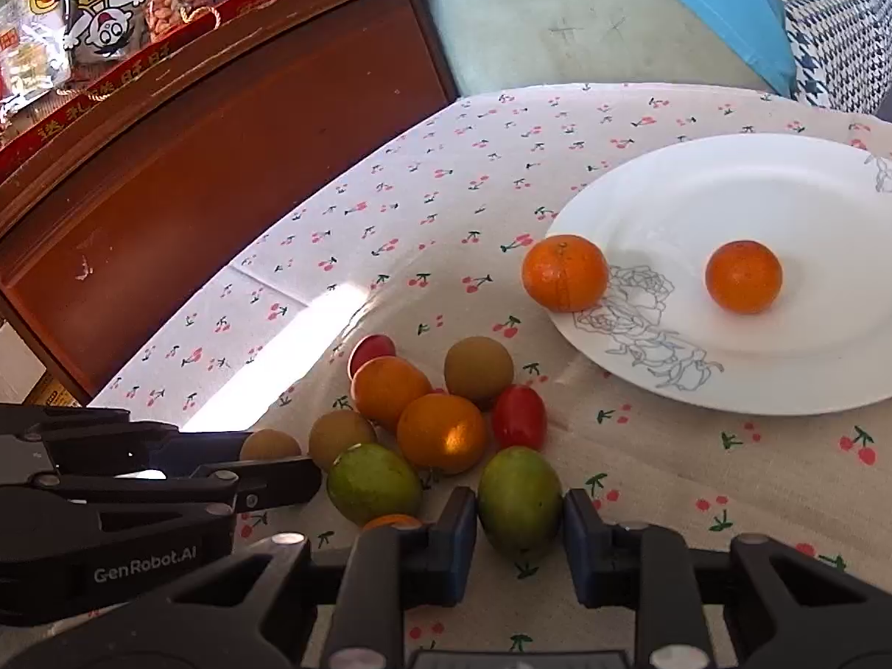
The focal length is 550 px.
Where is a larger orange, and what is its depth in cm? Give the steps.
Position in the image: (563, 270)
Edge pixels: (521, 273), (608, 273)
Apparent size = 608 - 521 = 87 px
True size ~ 3.4 cm
Distance = focal length * true size / apparent size = 550 * 3.4 / 87 = 21.5 cm
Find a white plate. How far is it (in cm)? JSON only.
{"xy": [878, 304], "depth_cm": 18.4}
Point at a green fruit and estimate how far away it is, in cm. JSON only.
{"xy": [370, 480], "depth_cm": 17.4}
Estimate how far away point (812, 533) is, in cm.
14.1
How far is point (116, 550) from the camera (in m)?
0.10
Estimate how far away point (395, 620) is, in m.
0.07
